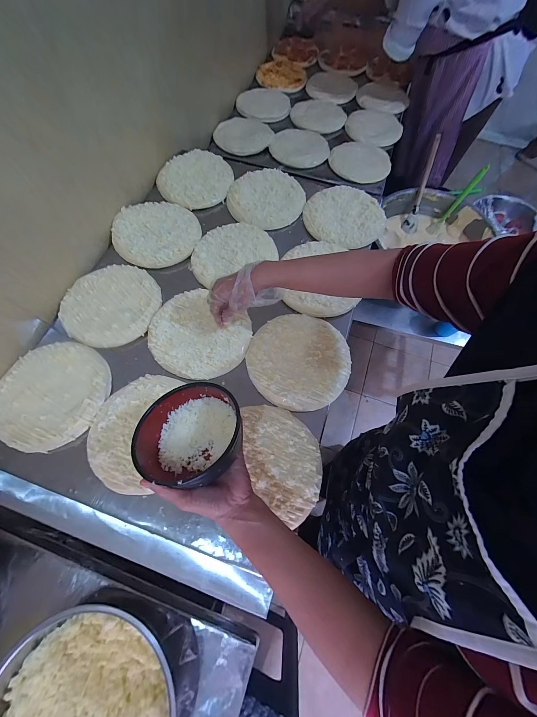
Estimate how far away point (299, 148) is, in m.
0.902
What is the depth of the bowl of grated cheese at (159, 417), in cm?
38.0
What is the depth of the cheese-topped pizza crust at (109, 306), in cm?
58.4
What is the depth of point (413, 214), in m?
0.865
